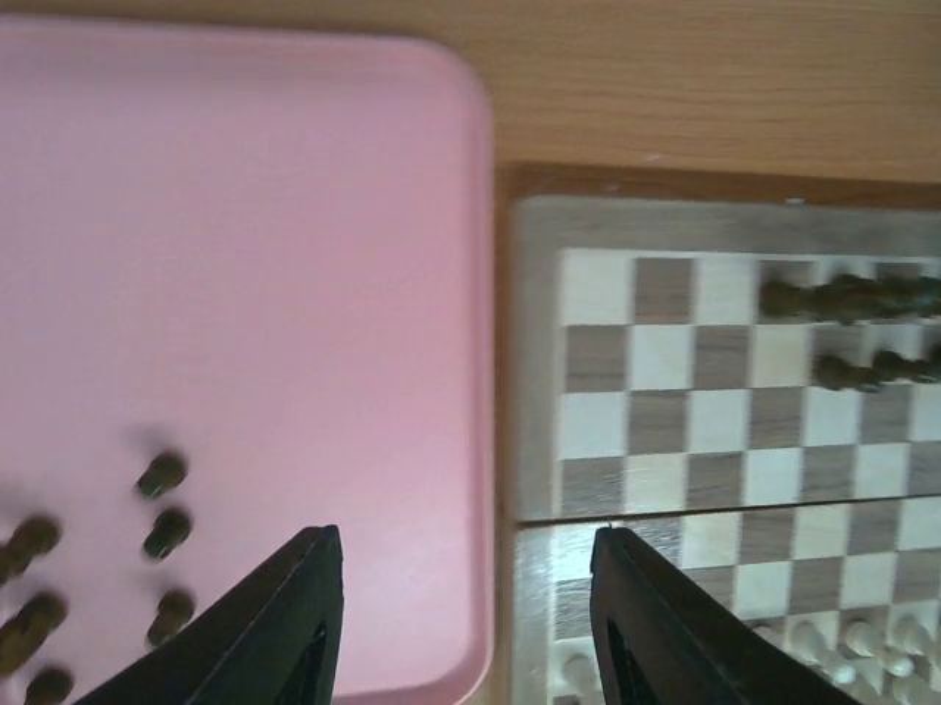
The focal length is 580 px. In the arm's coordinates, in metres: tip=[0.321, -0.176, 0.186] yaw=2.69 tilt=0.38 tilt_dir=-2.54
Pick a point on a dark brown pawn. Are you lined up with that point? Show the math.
Dark brown pawn: pixel (178, 605)
Spot straight below the gripper: (396, 393)
Offset right in the image ≈ -0.096 m
Offset up in the image ≈ -0.090 m
Image right, in the arm's axes = (cos(yaw), sin(yaw)) = (cos(2.69), sin(2.69)) = (-0.900, 0.436)
Image up, in the arm's axes = (-sin(yaw), cos(yaw)) = (-0.436, -0.900)
Move = offset right * image right + offset up * image up = -0.096 * (-0.900, 0.436) + (-0.090) * (-0.436, -0.900) = (0.126, 0.039) m
Goal = tip + move = (0.321, -0.176) + (0.126, 0.039) = (0.447, -0.137) m
Length of the move = sqrt(0.126^2 + 0.039^2) = 0.132 m
Lined up (within 0.02 m)? 0.132 >= 0.02, so no
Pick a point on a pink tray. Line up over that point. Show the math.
Pink tray: pixel (246, 213)
Spot straight below the gripper: (396, 393)
Offset right in the image ≈ -0.062 m
Offset up in the image ≈ 0.079 m
Image right, in the arm's axes = (cos(yaw), sin(yaw)) = (cos(2.69), sin(2.69)) = (-0.900, 0.436)
Image up, in the arm's axes = (-sin(yaw), cos(yaw)) = (-0.436, -0.900)
Move = offset right * image right + offset up * image up = -0.062 * (-0.900, 0.436) + 0.079 * (-0.436, -0.900) = (0.021, -0.098) m
Goal = tip + move = (0.321, -0.176) + (0.021, -0.098) = (0.342, -0.274) m
Length of the move = sqrt(0.021^2 + (-0.098)^2) = 0.100 m
Lined up to begin with (within 0.02 m)? 0.100 >= 0.02, so no
